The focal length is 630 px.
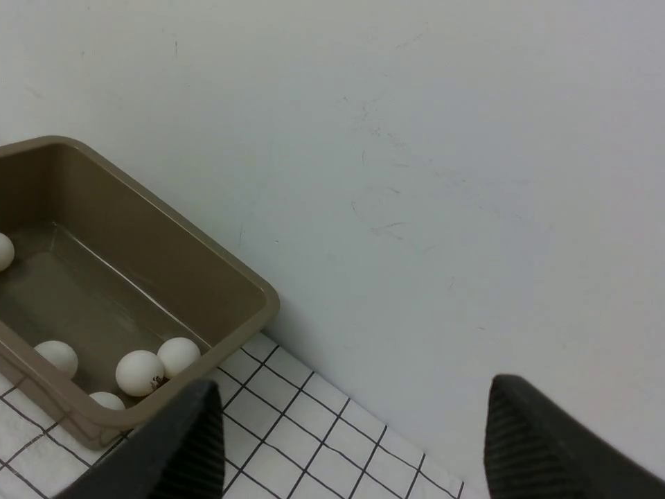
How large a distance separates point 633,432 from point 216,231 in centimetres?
44.4

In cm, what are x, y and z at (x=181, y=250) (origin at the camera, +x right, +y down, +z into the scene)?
(-15.2, 0.1, 63.5)

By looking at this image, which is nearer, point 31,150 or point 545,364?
point 545,364

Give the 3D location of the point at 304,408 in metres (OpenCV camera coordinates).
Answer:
(-0.029, 0.163, 0.641)

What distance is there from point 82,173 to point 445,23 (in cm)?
39.7

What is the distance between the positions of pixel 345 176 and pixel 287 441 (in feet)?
0.847

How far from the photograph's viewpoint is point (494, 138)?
0.501 meters

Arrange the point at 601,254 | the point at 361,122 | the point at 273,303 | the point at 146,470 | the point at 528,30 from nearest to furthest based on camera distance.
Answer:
1. the point at 146,470
2. the point at 528,30
3. the point at 601,254
4. the point at 361,122
5. the point at 273,303

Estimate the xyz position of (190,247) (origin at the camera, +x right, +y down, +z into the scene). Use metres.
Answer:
(-0.142, -0.002, 0.630)

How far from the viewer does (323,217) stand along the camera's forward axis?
60.3 cm

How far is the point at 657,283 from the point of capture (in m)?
0.490

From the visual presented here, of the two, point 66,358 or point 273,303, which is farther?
point 273,303

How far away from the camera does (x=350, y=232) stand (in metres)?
0.597

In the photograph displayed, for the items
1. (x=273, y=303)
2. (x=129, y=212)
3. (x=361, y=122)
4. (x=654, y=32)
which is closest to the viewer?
(x=654, y=32)

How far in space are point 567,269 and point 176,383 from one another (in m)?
0.327

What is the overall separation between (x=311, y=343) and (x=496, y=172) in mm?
278

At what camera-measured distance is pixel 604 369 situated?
0.538m

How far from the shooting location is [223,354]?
52.5 centimetres

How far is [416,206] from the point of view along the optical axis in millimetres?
555

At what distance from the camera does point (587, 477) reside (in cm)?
8.0

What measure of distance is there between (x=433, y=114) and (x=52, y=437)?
1.331 ft

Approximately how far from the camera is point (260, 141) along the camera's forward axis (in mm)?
601

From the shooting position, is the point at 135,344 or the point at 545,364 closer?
the point at 545,364
